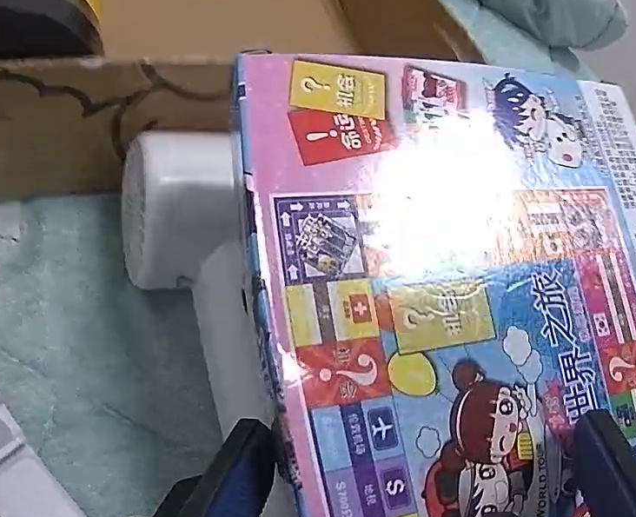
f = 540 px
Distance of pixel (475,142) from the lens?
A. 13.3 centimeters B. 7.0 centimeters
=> A. 13.3 centimeters
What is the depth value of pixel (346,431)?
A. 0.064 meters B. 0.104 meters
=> B. 0.104 meters
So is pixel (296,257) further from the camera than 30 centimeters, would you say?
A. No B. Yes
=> A. No
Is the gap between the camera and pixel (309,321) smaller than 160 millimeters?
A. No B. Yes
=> B. Yes
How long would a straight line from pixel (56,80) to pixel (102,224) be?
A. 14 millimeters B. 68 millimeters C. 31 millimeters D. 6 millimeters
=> B. 68 millimeters
